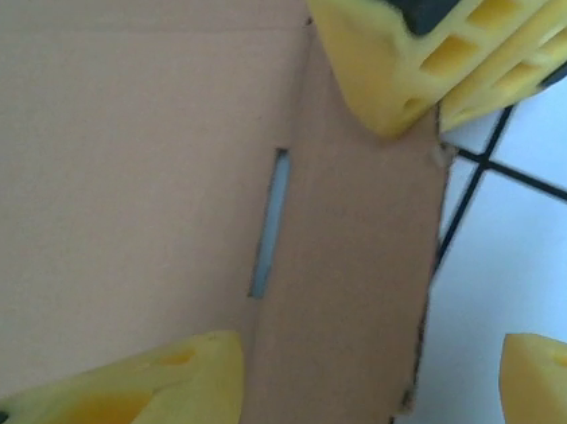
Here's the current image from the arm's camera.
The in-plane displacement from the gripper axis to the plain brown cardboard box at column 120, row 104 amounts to 13 centimeters left and 2 centimeters down.
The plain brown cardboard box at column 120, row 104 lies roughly 23 centimeters from the fingertips.
